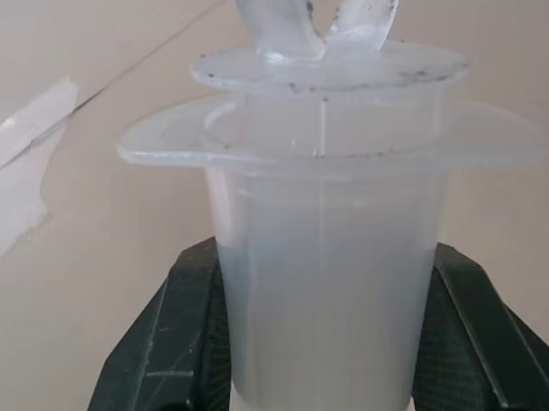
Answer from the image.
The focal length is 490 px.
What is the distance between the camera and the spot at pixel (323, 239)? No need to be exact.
Depth: 7cm.
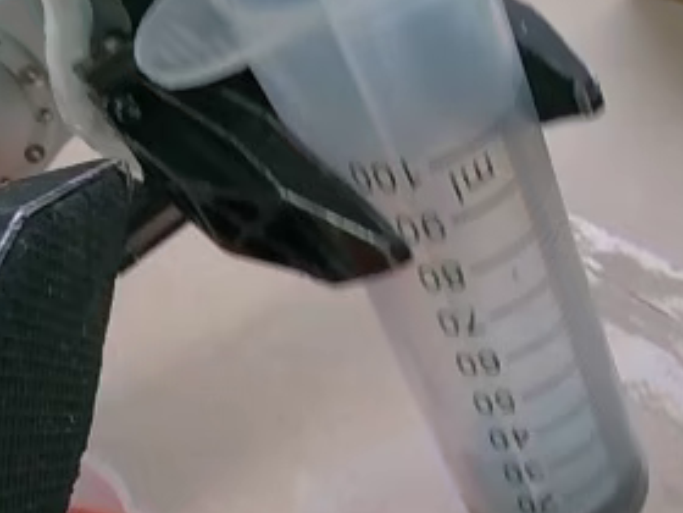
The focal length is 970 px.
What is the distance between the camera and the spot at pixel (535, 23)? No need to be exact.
Depth: 15cm.
